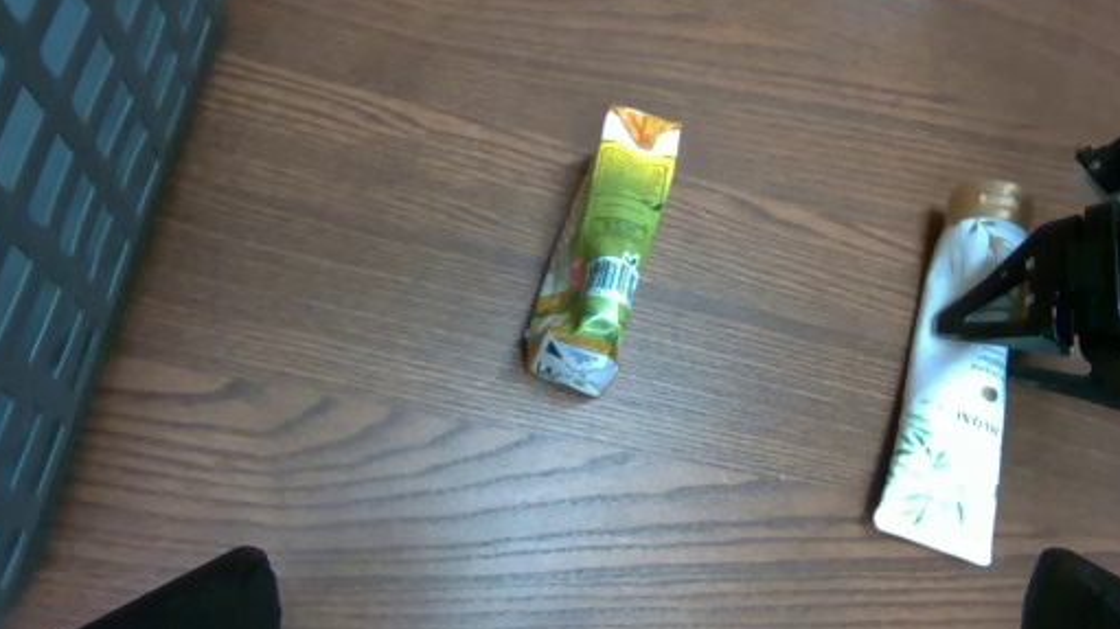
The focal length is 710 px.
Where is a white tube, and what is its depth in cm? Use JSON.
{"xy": [934, 511], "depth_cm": 37.1}
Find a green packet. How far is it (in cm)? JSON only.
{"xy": [575, 336], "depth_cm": 30.9}
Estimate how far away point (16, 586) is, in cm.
25.2
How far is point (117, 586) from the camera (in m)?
0.281
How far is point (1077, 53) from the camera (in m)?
0.541
